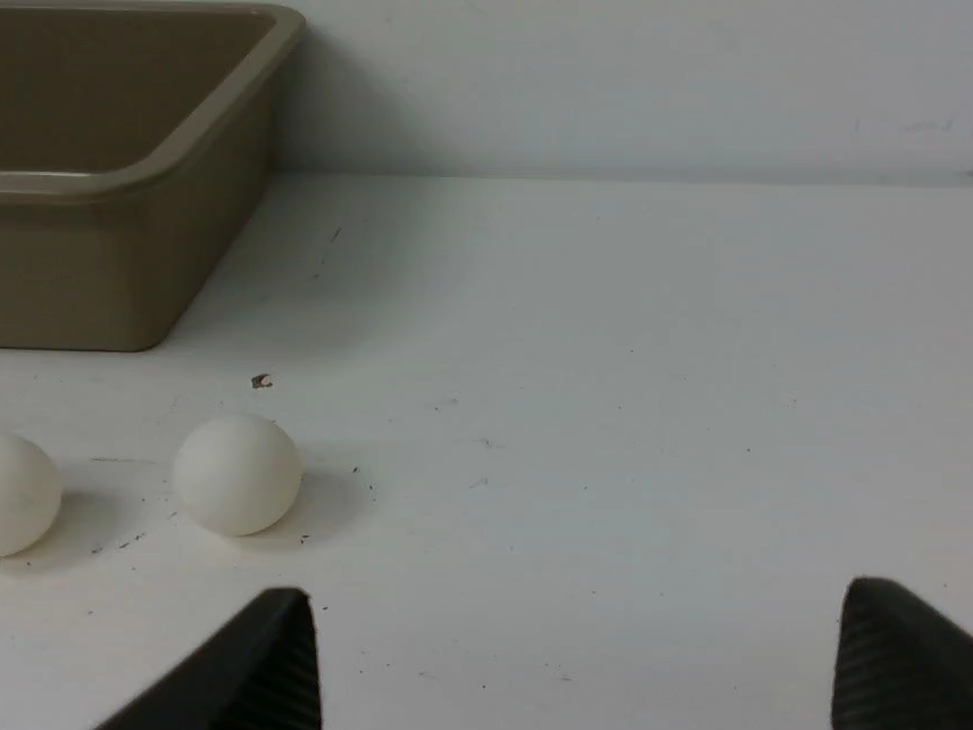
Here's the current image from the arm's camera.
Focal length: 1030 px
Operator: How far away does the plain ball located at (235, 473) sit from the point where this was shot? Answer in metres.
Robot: 0.331
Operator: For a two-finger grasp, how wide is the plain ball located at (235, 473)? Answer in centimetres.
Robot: 4.1
